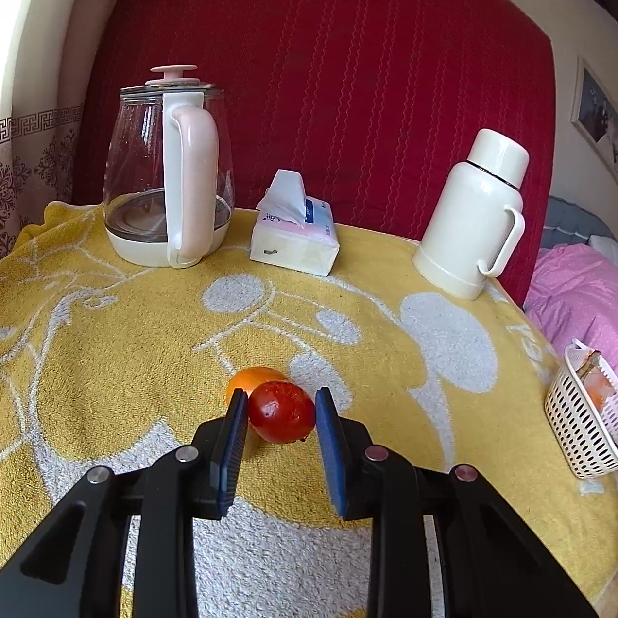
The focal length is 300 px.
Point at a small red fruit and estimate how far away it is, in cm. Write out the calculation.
Position in the image: (283, 415)
Opposite edges: (281, 381), (281, 443)
Size in the image = 443 − 381 = 62 px
Real size ≈ 2.7 cm
Depth = focal length × real size / size in the image = 300 × 2.7 / 62 = 13.1 cm
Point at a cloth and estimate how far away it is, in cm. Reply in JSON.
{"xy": [77, 358], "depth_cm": 17.6}
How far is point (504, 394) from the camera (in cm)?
24.0
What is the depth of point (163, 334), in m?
0.21
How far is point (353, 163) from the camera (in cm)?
75.1
